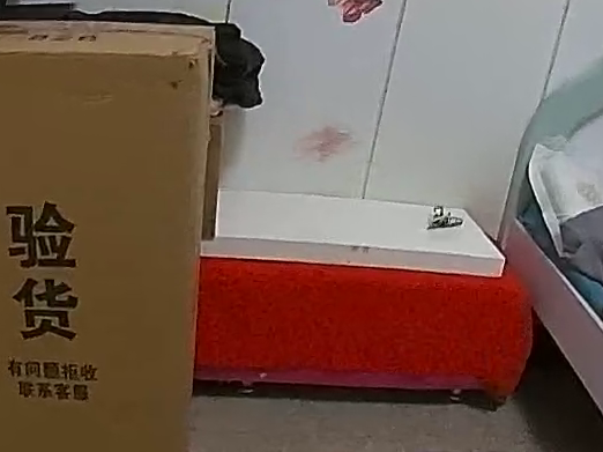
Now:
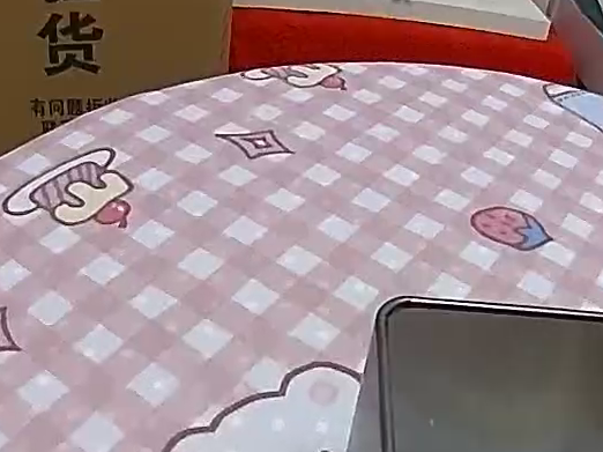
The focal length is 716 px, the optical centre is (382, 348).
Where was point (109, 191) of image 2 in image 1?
out of view
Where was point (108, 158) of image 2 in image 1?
out of view
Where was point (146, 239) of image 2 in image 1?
out of view
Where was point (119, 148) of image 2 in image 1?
out of view
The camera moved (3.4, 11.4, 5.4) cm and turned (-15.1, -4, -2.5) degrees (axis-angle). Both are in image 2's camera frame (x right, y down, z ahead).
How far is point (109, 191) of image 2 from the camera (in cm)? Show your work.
Same point in image 1: out of view, so can't triangulate
Estimated depth ≈ 25.8 cm
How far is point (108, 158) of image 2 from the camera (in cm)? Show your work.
Same point in image 1: out of view, so can't triangulate
Estimated depth ≈ 27.2 cm
